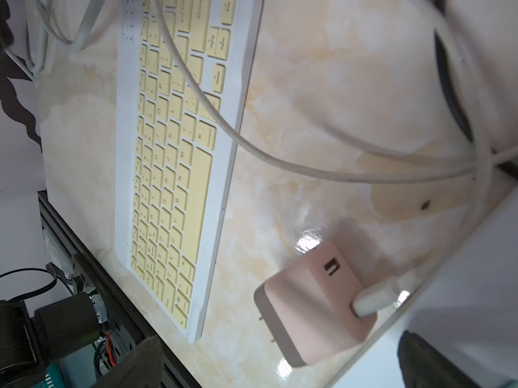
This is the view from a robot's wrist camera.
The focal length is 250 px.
Q1. Is the yellow keyboard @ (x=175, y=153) on the left or right of the gripper as seen in the photo?
A1. Left.

Q2. Figure out the three-component gripper-frame offset to the pink charger block. Give it in millimeters.
A2. 11 millimetres to the right / 6 millimetres up / 20 millimetres forward.

Q3. For the yellow keyboard, give the up-or-down offset from the gripper's boresight in the wrist image. Give it in millimeters.
A3. 41 millimetres up.

Q4. How far in front of the end effector tip, along its axis, is the yellow keyboard (millimeters)?
A4. 123 millimetres.

